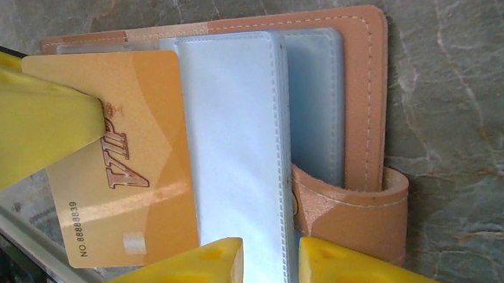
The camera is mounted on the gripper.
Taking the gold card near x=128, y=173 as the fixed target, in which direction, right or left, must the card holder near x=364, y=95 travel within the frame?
left
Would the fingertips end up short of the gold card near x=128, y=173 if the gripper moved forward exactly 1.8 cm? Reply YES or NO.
YES.
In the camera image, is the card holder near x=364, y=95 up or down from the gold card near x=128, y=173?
up
